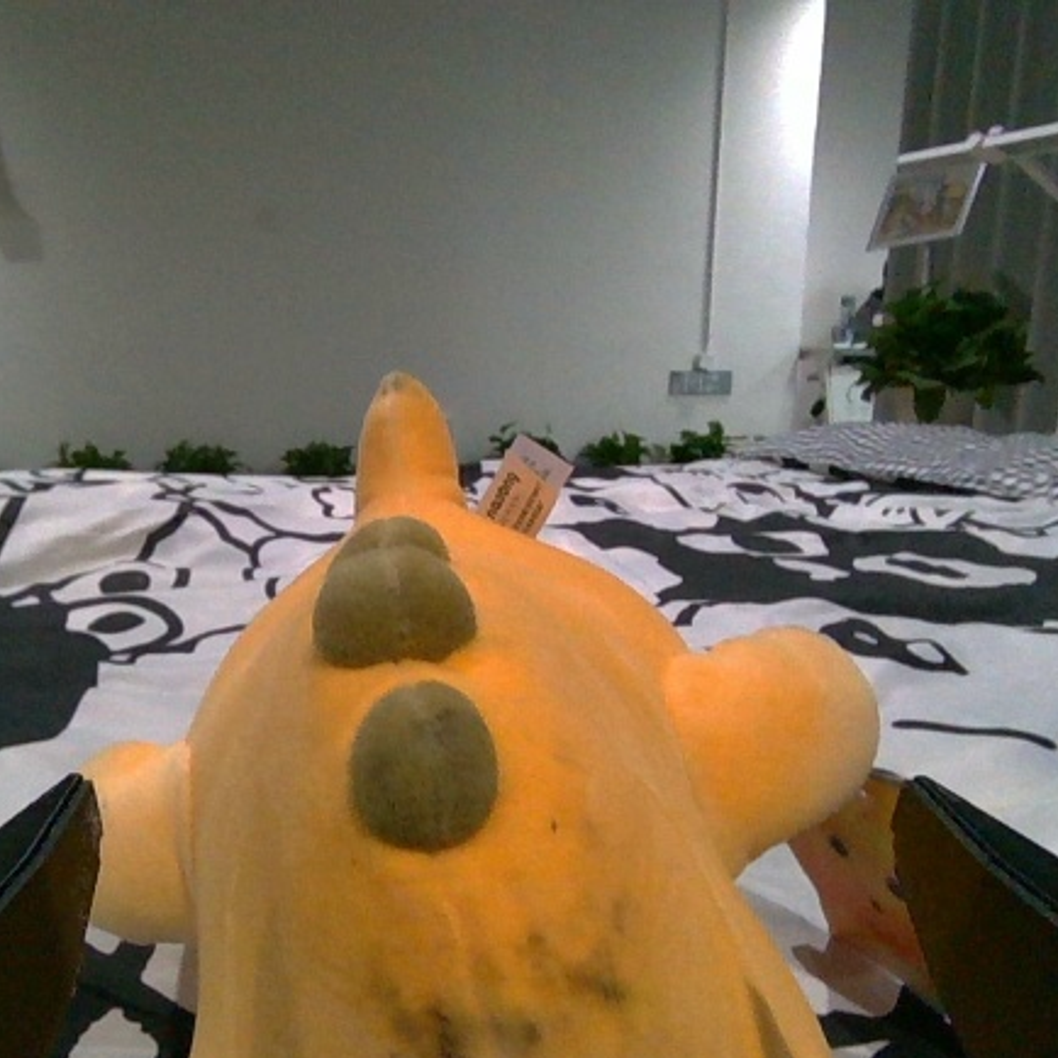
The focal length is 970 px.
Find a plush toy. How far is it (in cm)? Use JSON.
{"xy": [461, 805], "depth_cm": 10.6}
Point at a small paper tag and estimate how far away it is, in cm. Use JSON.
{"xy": [520, 498], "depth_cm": 30.5}
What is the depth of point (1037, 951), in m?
0.081
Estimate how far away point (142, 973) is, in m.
0.244
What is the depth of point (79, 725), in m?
0.422
